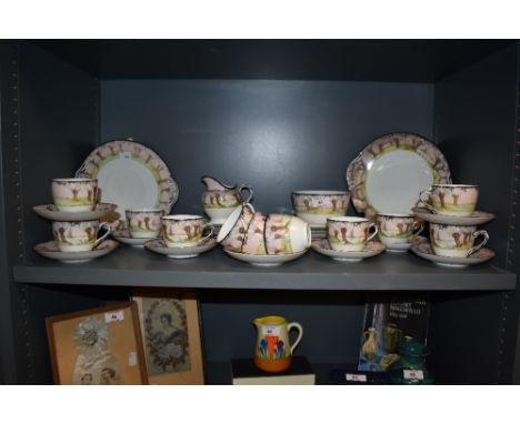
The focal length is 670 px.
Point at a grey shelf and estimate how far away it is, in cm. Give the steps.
Position in the image: (262, 278)
Endpoints: (13, 269), (516, 278)
Size in pixels = sqrt((516 - 13)^2 + (278 - 269)^2) = 503 px
True size ≈ 77.9 cm
Distance from the camera = focal length * true size / size in pixels = 670 * 77.9 / 503 = 103.8 cm
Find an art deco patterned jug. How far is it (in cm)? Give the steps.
Position in the image: (275, 343)
Endpoints: (271, 372), (278, 316)
Size in pixels = sqrt((278 - 271)^2 + (372 - 316)^2) = 56 px
True size ≈ 10.6 cm
Distance from the camera = focal length * true size / size in pixels = 670 * 10.6 / 56 = 126.8 cm
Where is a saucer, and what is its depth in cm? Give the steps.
Position in the image: (75, 255)
Endpoints: (37, 252), (118, 244)
Size in pixels = sqrt((118 - 37)^2 + (252 - 244)^2) = 81 px
True size ≈ 13.1 cm
Distance from the camera = focal length * true size / size in pixels = 670 * 13.1 / 81 = 108.4 cm
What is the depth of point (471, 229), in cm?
107.2
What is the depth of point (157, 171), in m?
1.32
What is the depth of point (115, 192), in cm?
130.7
